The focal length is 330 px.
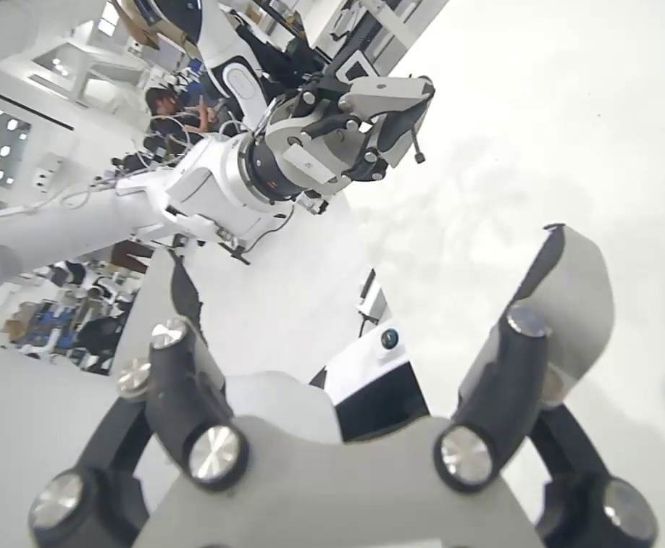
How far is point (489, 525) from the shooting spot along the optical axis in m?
0.054

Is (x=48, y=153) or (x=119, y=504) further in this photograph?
(x=48, y=153)

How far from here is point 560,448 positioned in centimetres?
7.7

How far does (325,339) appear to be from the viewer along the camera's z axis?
4.821ft

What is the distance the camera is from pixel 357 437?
0.803 meters

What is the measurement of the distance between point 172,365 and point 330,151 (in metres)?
0.180

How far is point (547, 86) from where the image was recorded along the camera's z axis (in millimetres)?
277

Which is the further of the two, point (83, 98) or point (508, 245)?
point (83, 98)

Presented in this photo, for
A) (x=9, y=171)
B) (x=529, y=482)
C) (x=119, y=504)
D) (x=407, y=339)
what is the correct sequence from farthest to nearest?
(x=9, y=171) > (x=407, y=339) > (x=529, y=482) > (x=119, y=504)

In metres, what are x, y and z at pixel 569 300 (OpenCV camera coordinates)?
(0.059, 0.006, 0.075)

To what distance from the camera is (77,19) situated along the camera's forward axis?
3881 millimetres

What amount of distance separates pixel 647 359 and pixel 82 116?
519.2 centimetres

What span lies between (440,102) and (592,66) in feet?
0.616

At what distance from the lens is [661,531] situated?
0.176 m

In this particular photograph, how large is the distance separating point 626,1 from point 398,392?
69.9 centimetres

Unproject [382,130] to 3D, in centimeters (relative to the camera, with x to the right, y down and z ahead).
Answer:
(3.4, -9.6, 20.0)

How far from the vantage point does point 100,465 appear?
81 millimetres
